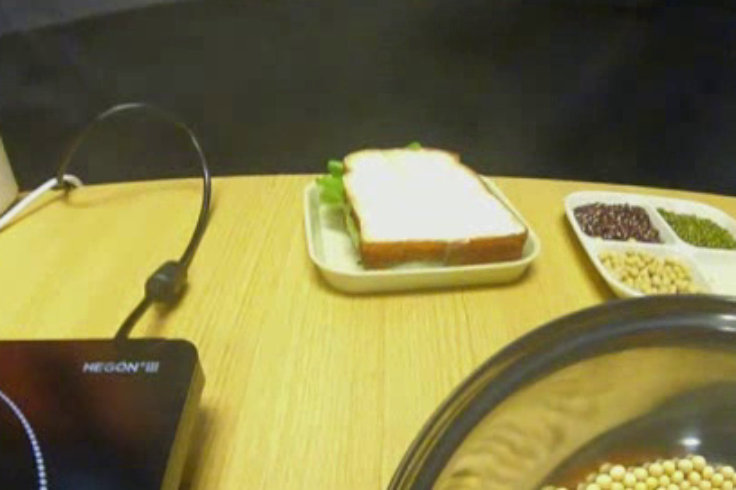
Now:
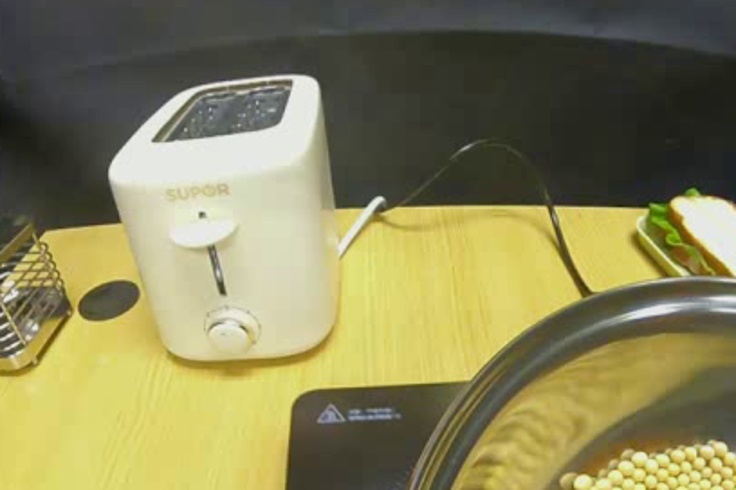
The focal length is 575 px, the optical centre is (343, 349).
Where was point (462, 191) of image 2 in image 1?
[179, 169]
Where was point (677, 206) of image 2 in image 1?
[359, 162]
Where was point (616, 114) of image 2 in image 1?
[360, 71]
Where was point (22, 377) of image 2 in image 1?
out of view
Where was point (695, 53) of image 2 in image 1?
out of view
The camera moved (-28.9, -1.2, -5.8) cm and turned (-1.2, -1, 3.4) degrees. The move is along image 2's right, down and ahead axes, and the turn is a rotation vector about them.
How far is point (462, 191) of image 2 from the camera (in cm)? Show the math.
Same point in image 1: (179, 169)
Lens distortion: too large to triangulate
Estimated depth ≈ 57.9 cm
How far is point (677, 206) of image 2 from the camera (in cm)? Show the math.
Same point in image 1: (359, 162)
Lens distortion: too large to triangulate
Estimated depth ≈ 43.8 cm
